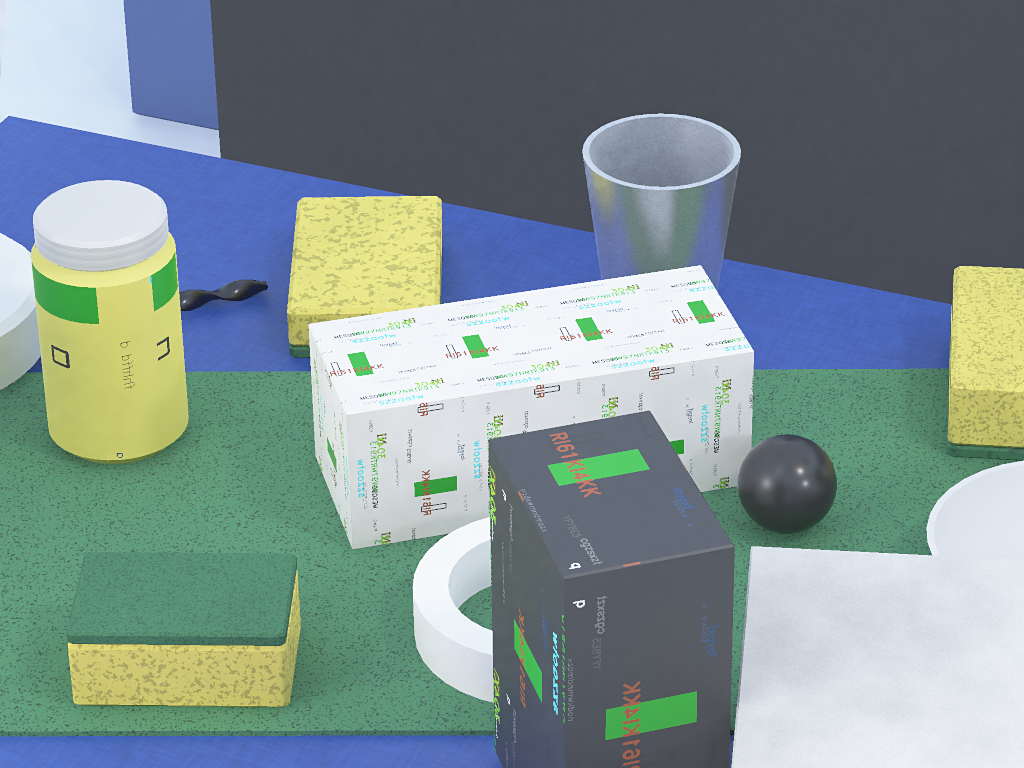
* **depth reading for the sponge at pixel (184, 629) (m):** 1.38
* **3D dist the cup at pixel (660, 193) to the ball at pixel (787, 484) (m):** 0.18
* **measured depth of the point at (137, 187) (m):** 1.52
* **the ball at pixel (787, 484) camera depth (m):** 1.47
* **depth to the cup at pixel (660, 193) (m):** 1.58
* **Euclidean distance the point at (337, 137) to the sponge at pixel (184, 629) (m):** 0.73
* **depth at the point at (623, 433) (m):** 1.29
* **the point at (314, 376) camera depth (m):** 1.52
